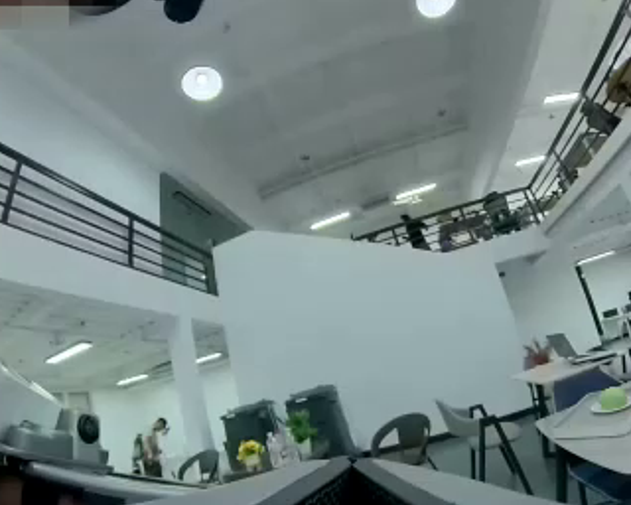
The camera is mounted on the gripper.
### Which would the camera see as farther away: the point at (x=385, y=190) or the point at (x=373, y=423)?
the point at (x=385, y=190)

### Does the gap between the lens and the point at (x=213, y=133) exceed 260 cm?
yes

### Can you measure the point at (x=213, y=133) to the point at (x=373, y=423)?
578 cm

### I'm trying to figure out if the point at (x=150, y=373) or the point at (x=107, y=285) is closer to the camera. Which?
the point at (x=107, y=285)

